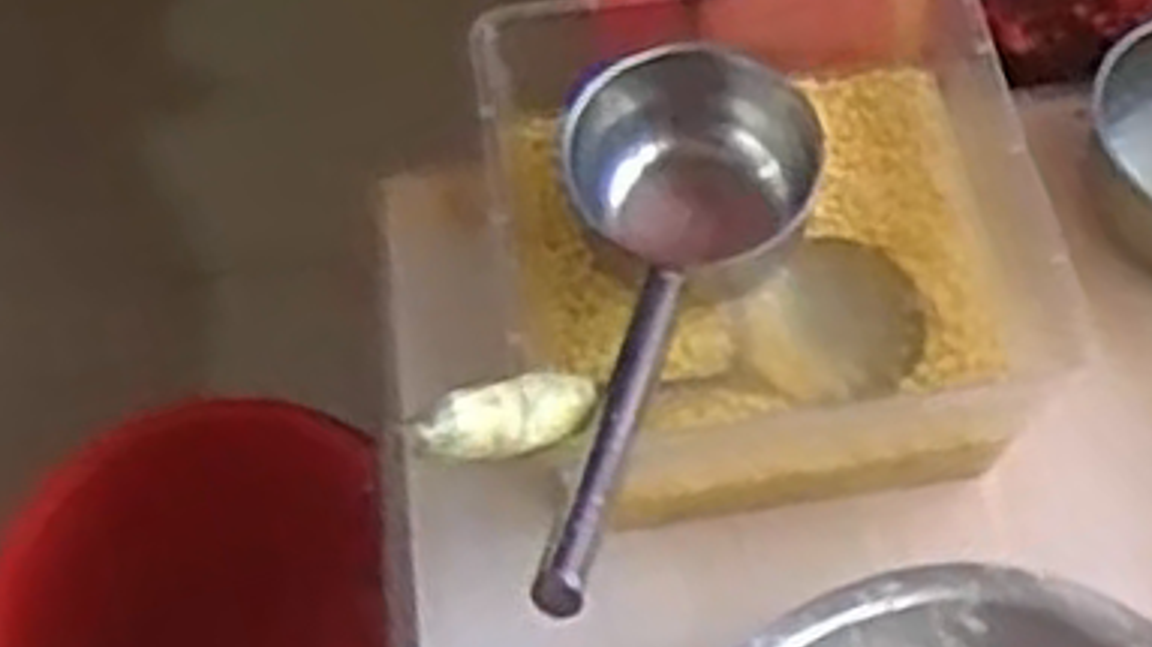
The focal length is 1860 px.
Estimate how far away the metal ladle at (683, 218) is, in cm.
96.0
